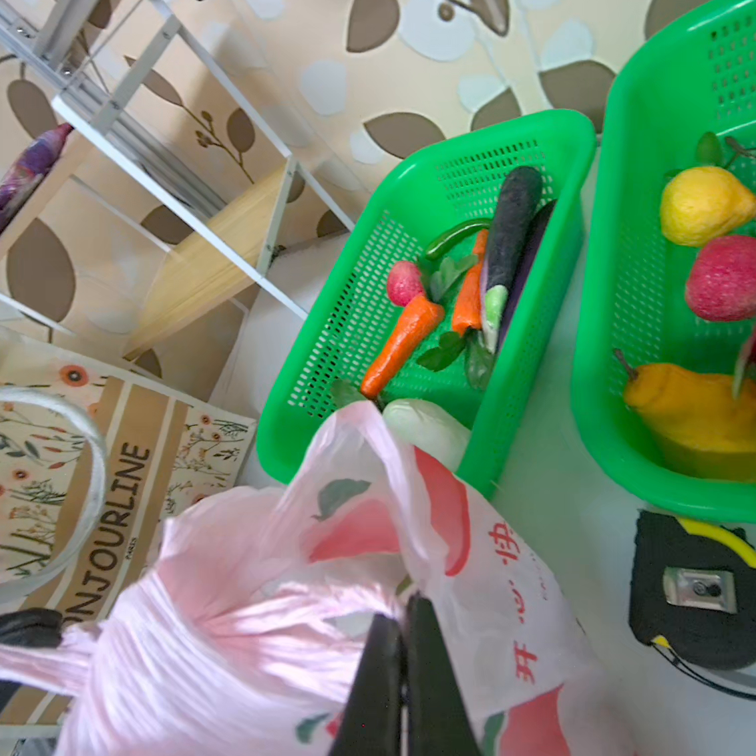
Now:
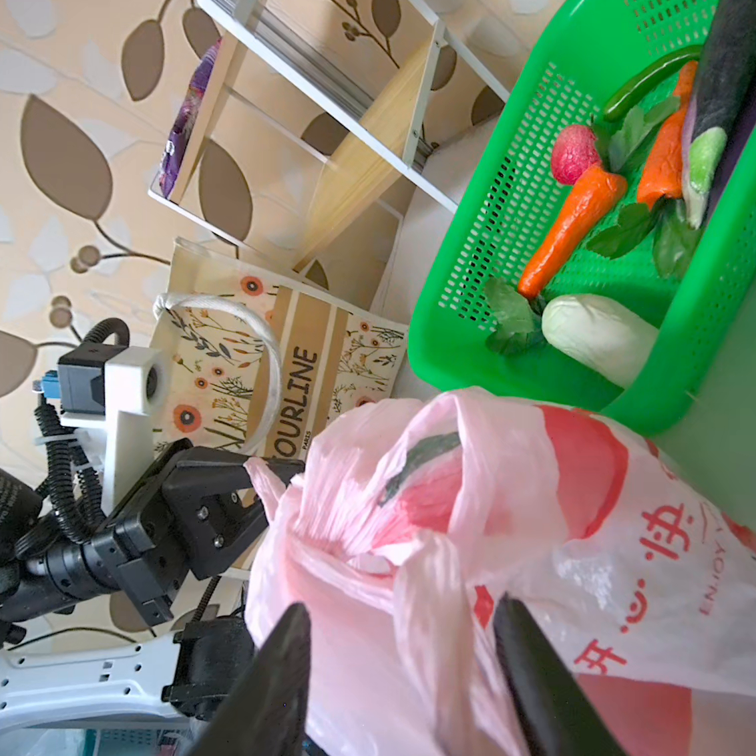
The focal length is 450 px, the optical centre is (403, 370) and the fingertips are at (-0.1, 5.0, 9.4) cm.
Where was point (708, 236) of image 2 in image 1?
[499, 361]
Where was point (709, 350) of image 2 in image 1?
[504, 448]
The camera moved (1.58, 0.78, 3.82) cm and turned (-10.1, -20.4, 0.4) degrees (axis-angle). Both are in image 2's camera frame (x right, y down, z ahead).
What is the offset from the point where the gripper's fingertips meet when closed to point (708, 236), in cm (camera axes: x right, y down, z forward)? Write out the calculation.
In image 1: (499, 361)
Lens distortion: small, but non-square pixels can throw off triangulation
Depth ≈ 22.1 cm
Right of the camera ≈ 15.0 cm
Down from the camera ≈ -6.2 cm
Offset = (right, down, depth) − fingertips = (15.0, -6.2, 22.1) − (-0.1, 5.0, 9.4) = (15.1, -11.2, 12.7) cm
If I closed now, would that point be between the fingertips? no
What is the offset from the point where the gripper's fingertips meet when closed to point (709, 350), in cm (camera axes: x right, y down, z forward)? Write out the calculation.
In image 1: (504, 448)
Lens distortion: small, but non-square pixels can throw off triangulation
Depth ≈ 27.5 cm
Right of the camera = (x − centre x) × depth / focal length = (709 − 403) × 27.5 / 450 = 18.7 cm
Down from the camera = (y − centre y) × depth / focal length = (350 − 370) × 27.5 / 450 = -1.2 cm
Offset = (right, down, depth) − fingertips = (18.7, -1.2, 27.5) − (-0.1, 5.0, 9.4) = (18.8, -6.2, 18.1) cm
If I closed now, would that point be between the fingertips? no
